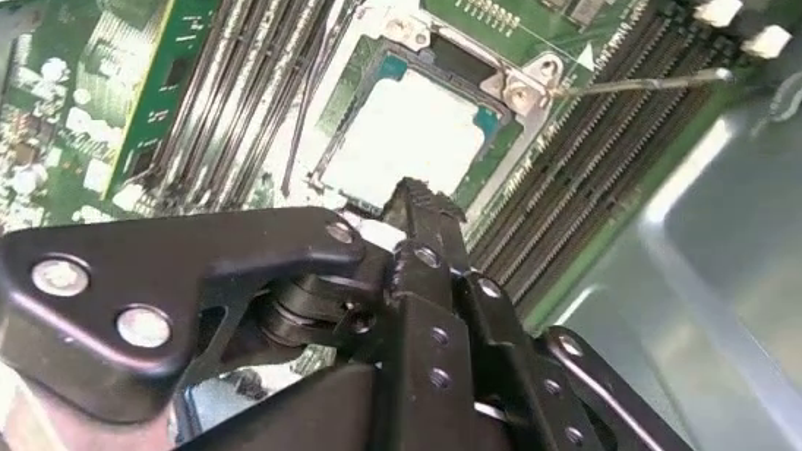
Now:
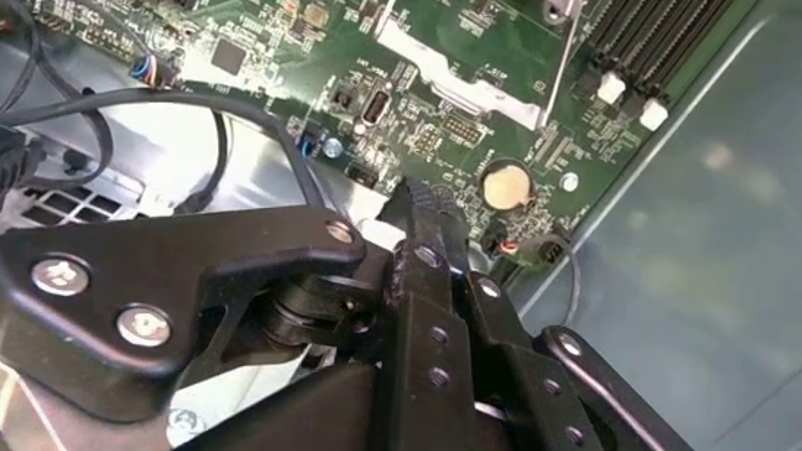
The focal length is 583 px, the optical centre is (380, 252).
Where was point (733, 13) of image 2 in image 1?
[570, 274]
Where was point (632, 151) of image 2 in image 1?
hidden
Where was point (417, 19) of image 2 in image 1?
hidden
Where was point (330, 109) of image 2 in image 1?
hidden
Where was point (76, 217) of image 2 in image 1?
out of view
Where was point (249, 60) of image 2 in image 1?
hidden
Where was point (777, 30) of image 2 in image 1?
[598, 304]
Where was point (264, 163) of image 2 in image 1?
hidden
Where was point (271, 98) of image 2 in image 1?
hidden
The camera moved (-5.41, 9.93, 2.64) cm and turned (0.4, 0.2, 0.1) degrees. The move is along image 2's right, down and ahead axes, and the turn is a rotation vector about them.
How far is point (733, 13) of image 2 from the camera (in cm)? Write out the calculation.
Same point in image 1: (570, 274)
Lens distortion: small
Without the rotation = (570, 274) rotated by (-0.4, -0.2, -0.1) degrees = (568, 278)
Disparity in y = 278 − 13 = 265 px
Pixels from centre = 278 − 252 = 26 px
Depth = (focal length × move down − pixels from centre × move ahead) / disparity = (583 × 9.93 − 26 × 2.64) / 265 = (5789.19 − 68.64) / 265 = 5720.55 / 265 = 21.6 cm
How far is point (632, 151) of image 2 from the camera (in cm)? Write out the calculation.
Same point in image 1: hidden, so can't triangulate
Depth by eye ≈ 24.2 cm
